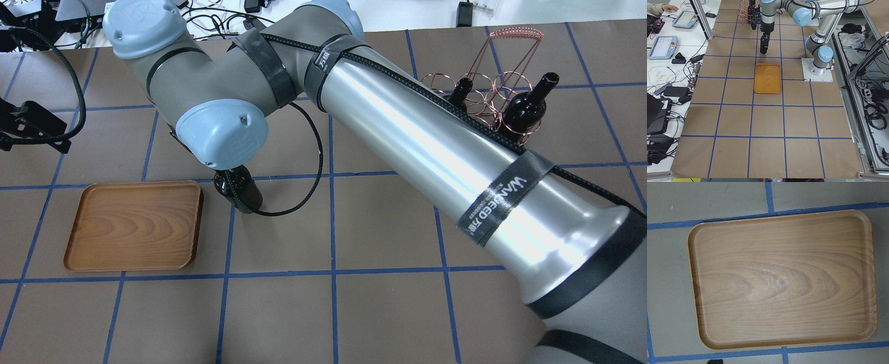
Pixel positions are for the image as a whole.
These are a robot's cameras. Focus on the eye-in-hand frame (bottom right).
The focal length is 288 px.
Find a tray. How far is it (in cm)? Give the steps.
Pixel: (782, 280)
Endpoints: (693, 290), (874, 273)
Span in pixels = √((874 - 693)² + (290 - 273)²) = 182 px
Physical span ≈ 31.1 cm
Depth = focal length × physical span / span in pixels = 288 × 31.1 / 182 = 49.2 cm
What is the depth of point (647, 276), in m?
0.507
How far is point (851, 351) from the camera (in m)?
0.512
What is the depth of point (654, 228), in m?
0.497
